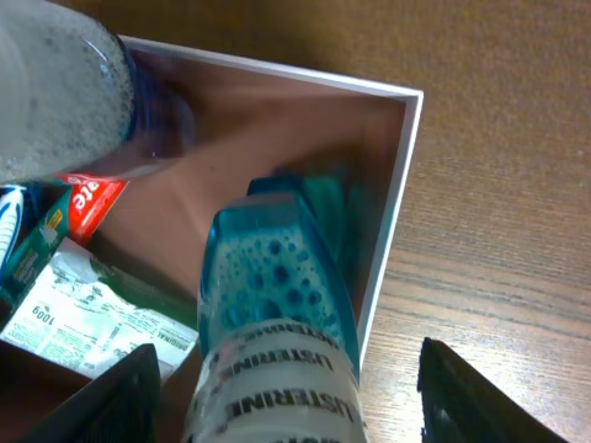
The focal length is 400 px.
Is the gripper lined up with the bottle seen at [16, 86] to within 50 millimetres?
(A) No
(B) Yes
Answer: A
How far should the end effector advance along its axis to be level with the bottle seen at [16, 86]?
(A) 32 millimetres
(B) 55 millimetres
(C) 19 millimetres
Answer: C
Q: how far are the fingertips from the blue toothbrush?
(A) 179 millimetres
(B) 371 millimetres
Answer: A
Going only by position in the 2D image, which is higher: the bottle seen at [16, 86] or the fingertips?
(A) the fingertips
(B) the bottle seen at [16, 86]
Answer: B
